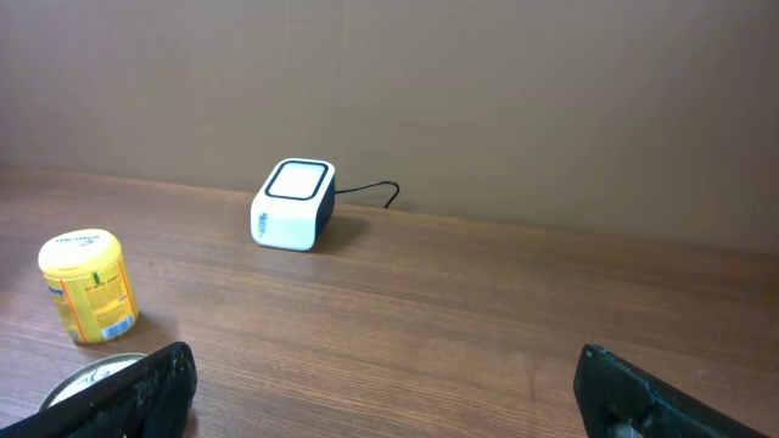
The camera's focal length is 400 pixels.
The small yellow can sits 34 centimeters from the gripper's fingertips.
Looking down the gripper's axis, the fingertips are behind the white barcode scanner by 39 centimeters.
Relative to the jaws, the side-to-side position of the white barcode scanner is 12 centimeters to the left.
